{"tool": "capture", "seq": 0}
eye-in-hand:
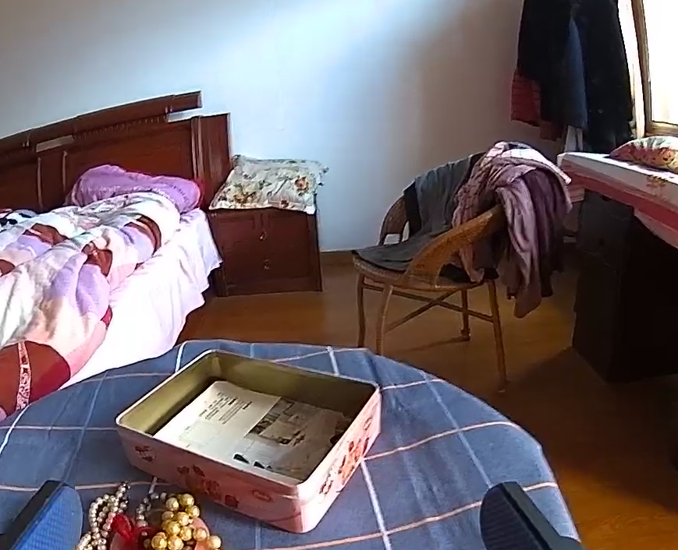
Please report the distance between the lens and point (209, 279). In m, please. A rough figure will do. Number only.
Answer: 2.3
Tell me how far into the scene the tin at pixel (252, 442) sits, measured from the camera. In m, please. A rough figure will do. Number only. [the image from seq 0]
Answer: 0.4
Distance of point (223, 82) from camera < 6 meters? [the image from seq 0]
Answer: Yep.
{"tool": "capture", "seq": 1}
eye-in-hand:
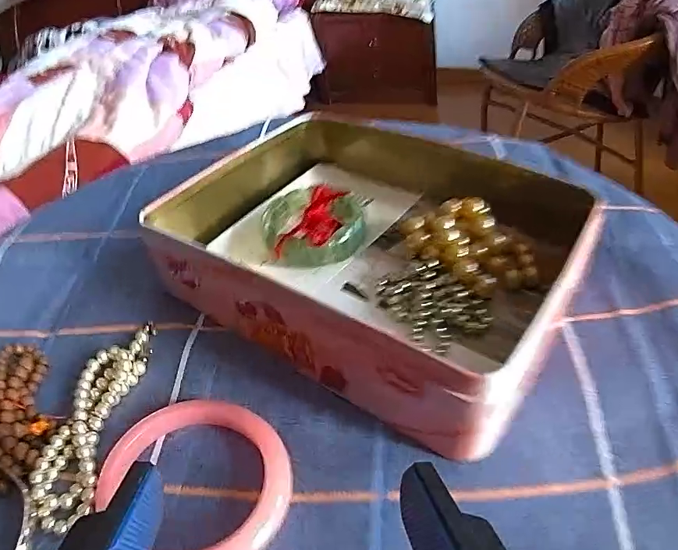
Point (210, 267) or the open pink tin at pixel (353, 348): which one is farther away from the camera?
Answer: point (210, 267)
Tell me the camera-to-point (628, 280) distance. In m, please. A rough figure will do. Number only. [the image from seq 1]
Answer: 0.2
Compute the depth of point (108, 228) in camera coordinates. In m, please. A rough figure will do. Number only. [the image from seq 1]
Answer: 0.3
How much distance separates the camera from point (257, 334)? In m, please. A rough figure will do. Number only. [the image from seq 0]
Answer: 1.9
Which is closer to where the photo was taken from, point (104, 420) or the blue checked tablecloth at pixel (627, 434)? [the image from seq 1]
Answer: blue checked tablecloth at pixel (627, 434)
